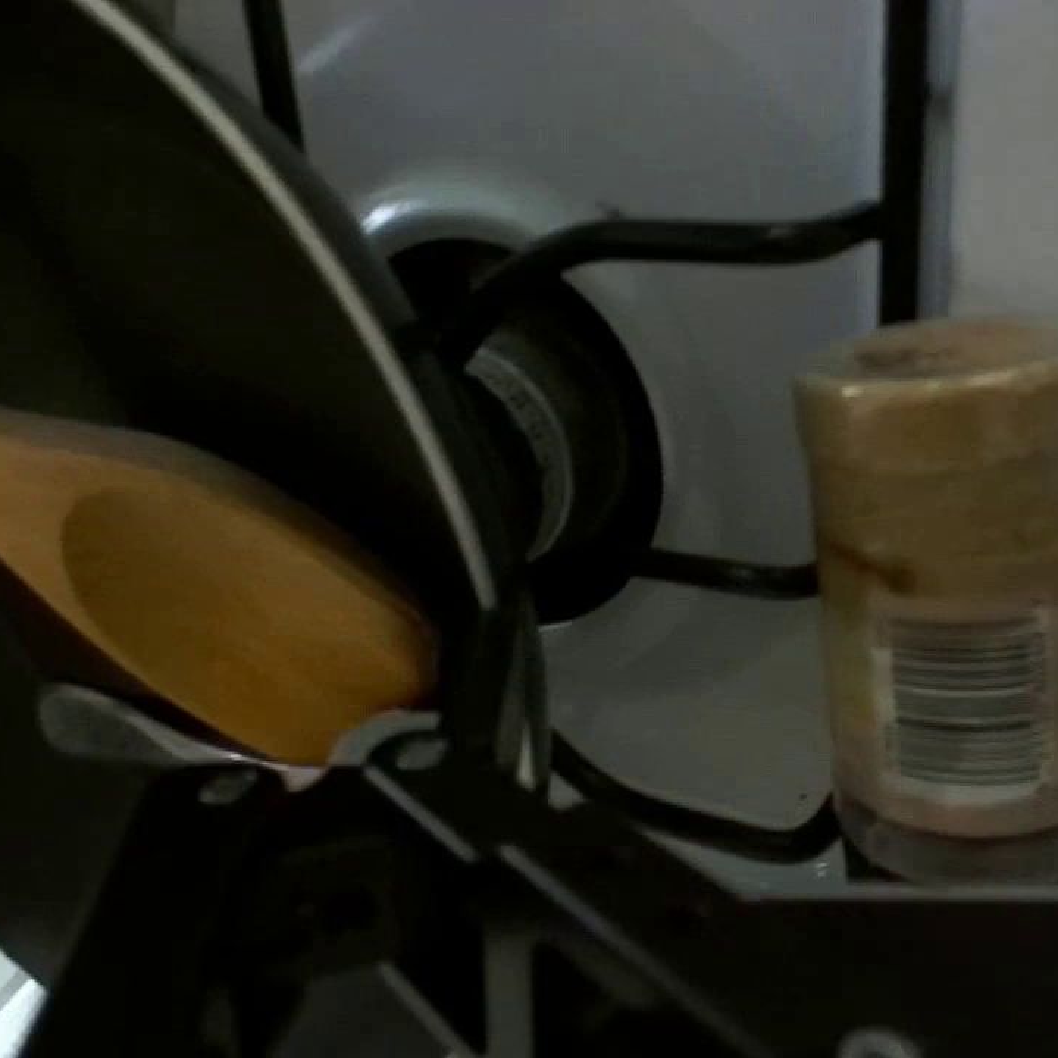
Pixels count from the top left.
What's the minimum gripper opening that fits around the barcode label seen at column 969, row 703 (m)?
0.023 m, roughly.
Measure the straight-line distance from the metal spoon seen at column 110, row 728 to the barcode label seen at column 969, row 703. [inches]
Straight line: 8.8 in.
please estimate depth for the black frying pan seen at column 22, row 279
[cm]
Roughly 24.1 cm.
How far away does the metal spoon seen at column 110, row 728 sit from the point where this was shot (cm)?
It's roughly 28.5 cm from the lens.
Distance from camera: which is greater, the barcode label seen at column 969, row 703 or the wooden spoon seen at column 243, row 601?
It would be the wooden spoon.
